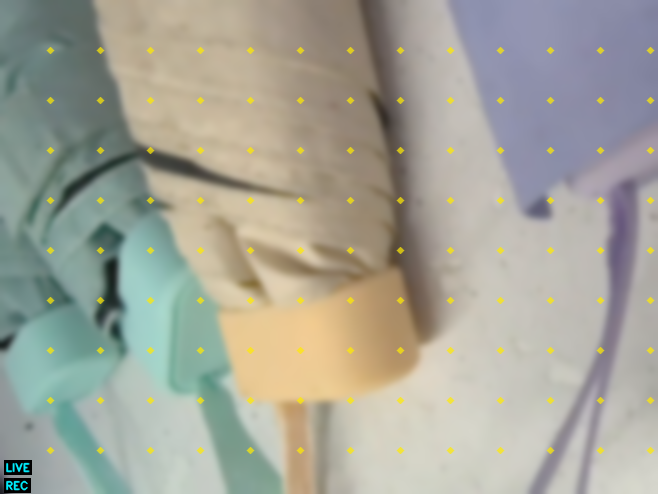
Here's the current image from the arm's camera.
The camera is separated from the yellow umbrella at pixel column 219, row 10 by 15.5 centimetres.
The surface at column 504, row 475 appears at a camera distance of 15.8 centimetres.
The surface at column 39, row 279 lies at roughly 30.8 centimetres from the camera.
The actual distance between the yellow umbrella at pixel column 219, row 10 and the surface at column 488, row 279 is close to 7.5 centimetres.
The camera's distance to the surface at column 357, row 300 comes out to 15.6 centimetres.
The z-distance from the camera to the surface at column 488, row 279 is 15.2 centimetres.
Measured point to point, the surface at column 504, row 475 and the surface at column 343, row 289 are 5.5 centimetres apart.
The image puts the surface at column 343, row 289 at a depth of 15.6 centimetres.
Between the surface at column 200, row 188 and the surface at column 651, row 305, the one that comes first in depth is the surface at column 651, row 305.
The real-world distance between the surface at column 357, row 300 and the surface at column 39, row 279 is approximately 18.7 centimetres.
